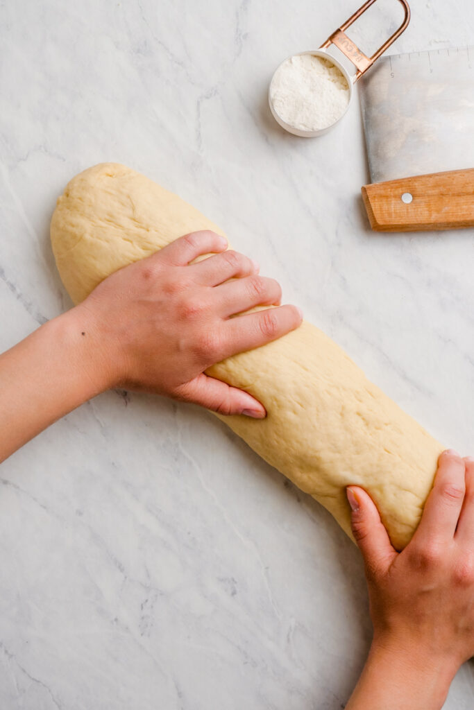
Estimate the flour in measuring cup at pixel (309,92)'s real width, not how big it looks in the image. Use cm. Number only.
5.9
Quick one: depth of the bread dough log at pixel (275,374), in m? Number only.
0.465
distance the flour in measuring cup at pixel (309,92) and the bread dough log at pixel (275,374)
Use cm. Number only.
21.8
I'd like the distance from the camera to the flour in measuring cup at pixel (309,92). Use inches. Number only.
20.4
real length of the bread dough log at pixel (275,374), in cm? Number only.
32.7
